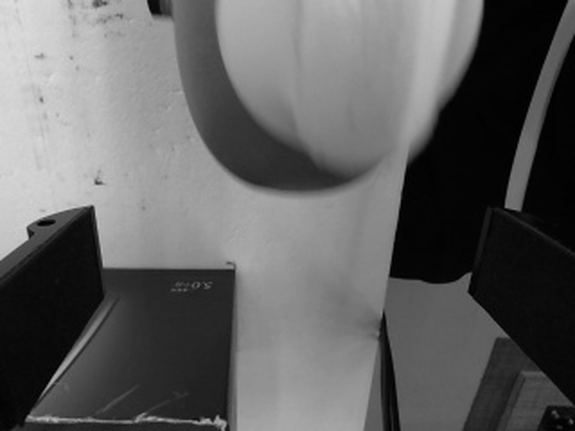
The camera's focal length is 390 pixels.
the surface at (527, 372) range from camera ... 51.4 inches
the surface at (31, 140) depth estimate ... 11.5 inches
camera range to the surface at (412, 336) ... 46.6 inches
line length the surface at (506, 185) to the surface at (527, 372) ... 47.0 inches
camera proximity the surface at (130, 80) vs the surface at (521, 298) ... the surface at (521, 298)
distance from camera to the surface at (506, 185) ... 15.4 inches
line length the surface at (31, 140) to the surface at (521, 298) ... 13.2 inches
